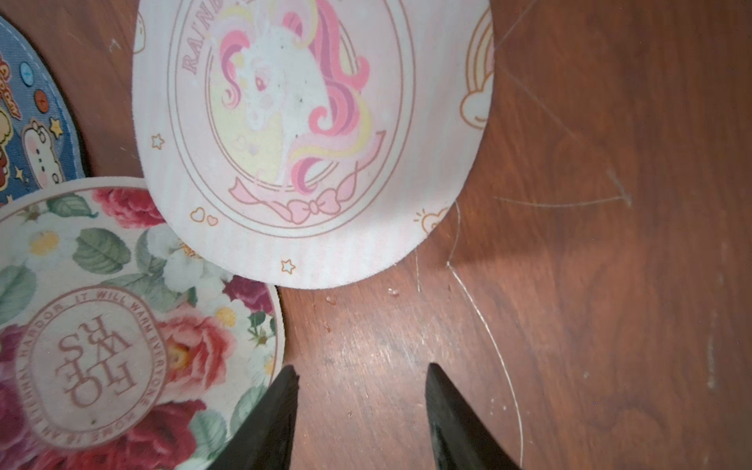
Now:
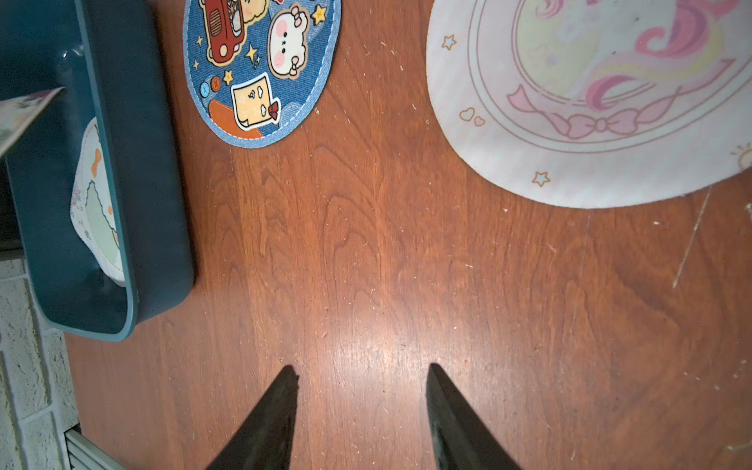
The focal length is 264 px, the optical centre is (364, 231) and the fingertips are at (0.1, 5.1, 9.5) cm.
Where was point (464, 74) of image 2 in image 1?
[182, 174]
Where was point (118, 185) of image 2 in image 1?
out of view
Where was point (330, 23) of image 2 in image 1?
[68, 135]
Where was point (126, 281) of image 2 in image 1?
out of view
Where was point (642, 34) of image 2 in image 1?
[310, 114]
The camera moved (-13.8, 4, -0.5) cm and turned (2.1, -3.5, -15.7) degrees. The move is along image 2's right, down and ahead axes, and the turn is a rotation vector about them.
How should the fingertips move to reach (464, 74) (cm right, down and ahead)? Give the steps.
In image 1: (182, 174)
Lens distortion: small
Corrected for the turn = (182, 174) rotated by (-2.1, 3.5, 15.7) degrees = (226, 143)
Disparity in x = 226 - 464 = -238 px
Pixels from centre = 226 - 364 = -138 px
Depth = (focal length * move right - pixels from centre * move ahead) / disparity = (264 * (-13.8) - (-138) * (-0.5)) / (-238) = (-3643.2 - 69) / (-238) = -3712.2 / (-238) = 15.6 cm
Right of the camera ~ 6.0 cm
Down from the camera ~ -8.6 cm
Offset = (right, down, depth) - fingertips = (6.0, -8.6, 15.6) - (0.1, 5.1, 9.5) = (5.9, -13.7, 6.1) cm
If I closed now, would that point be between the fingertips? no
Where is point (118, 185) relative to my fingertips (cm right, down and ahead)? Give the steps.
In image 1: out of view, so can't triangulate
Estimated depth ~ 22.5 cm
Right of the camera ~ -21.0 cm
Down from the camera ~ -3.6 cm
Offset = (right, down, depth) - fingertips = (-21.0, -3.6, 22.5) - (0.1, 5.1, 9.5) = (-21.1, -8.7, 13.0) cm
If I closed now, would that point be between the fingertips? no
